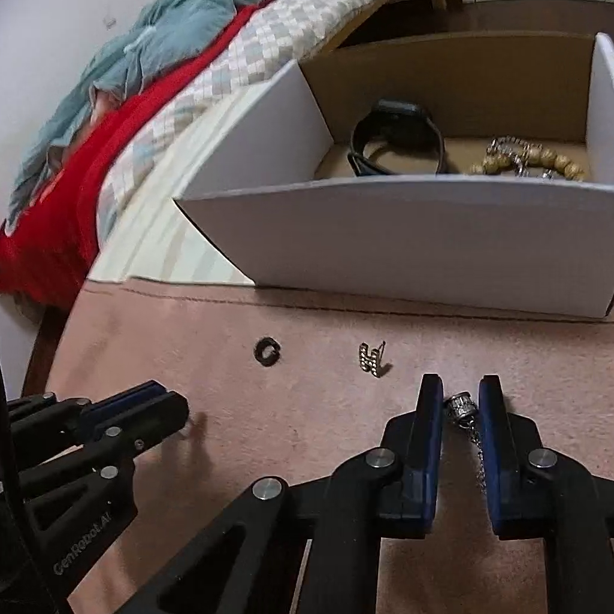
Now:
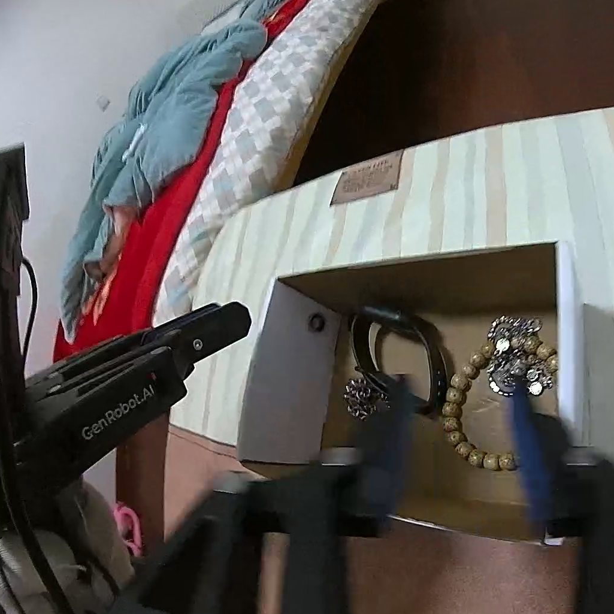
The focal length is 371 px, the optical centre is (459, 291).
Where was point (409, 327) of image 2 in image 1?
[422, 124]
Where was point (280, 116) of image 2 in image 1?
[292, 38]
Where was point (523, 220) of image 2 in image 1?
hidden
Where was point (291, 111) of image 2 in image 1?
[303, 38]
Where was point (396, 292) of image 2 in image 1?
[418, 88]
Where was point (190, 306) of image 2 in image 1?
[151, 168]
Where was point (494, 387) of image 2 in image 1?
hidden
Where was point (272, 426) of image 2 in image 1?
[230, 187]
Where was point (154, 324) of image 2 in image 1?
[109, 176]
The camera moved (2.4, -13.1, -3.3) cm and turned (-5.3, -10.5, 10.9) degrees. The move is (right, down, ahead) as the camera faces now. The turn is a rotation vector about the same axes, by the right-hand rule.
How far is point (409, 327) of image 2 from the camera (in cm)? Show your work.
Same point in image 1: (422, 124)
Lens distortion: too large to triangulate
Depth ~ 21.6 cm
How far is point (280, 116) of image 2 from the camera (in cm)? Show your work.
Same point in image 1: (292, 38)
Lens distortion: too large to triangulate
Depth ~ 52.8 cm
